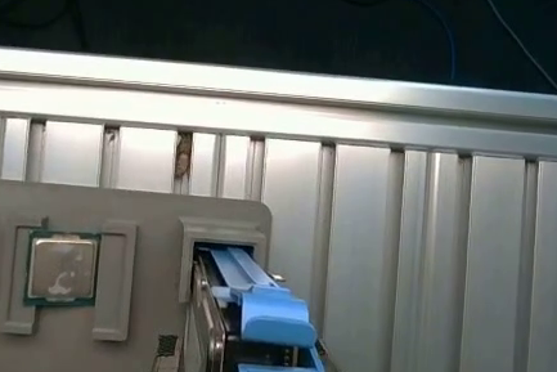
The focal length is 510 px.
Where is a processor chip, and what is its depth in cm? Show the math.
Position in the image: (62, 259)
Edge pixels: (58, 304), (64, 233)
Size in the image = √((64 − 58)² + (304 − 233)²) = 71 px
Real size ≈ 3.6 cm
Depth = focal length × real size ÷ size in the image = 510 × 3.6 ÷ 71 = 25.9 cm
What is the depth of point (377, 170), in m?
0.287
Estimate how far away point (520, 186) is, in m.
0.292
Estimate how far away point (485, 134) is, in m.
0.291
